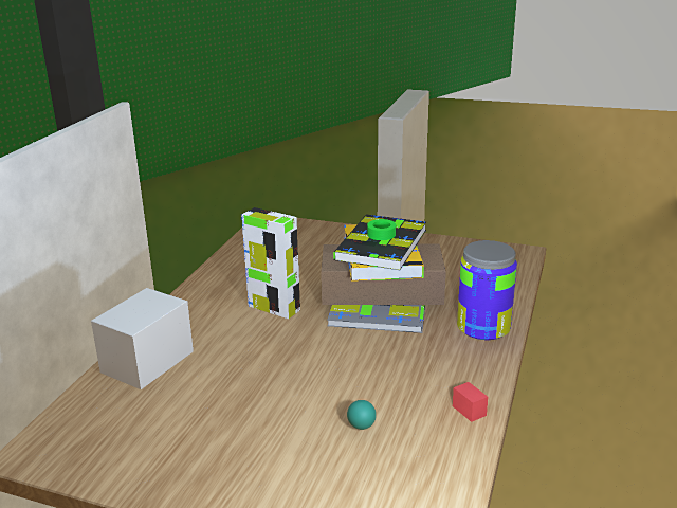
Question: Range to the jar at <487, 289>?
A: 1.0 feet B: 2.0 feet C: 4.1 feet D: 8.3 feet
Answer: C

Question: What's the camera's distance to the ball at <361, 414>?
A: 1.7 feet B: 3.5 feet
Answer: B

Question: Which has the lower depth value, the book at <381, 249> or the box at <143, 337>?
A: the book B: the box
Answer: B

